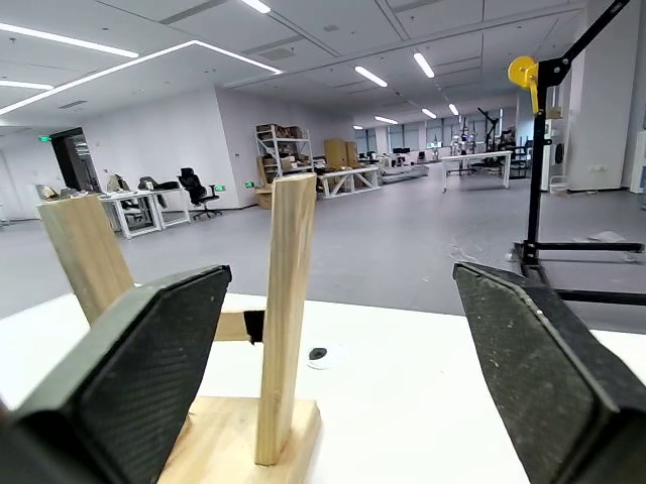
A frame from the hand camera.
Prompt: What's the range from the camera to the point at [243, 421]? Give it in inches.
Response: 11

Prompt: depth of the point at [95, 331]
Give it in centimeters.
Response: 6

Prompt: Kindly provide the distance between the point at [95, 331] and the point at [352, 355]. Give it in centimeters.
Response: 35

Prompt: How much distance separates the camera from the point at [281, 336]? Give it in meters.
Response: 0.19

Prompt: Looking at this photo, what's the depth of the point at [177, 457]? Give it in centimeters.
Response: 24

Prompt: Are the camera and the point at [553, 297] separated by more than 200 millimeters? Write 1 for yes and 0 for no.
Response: 0

